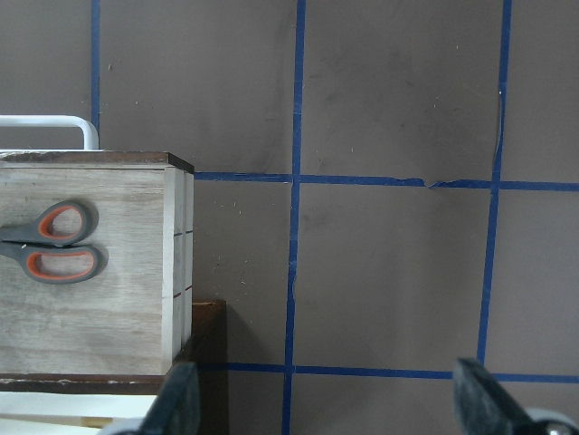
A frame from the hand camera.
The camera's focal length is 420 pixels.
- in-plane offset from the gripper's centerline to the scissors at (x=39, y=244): Left by 250 millimetres; up by 10 millimetres
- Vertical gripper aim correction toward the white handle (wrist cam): Up
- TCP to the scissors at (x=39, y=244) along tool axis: 232 millimetres
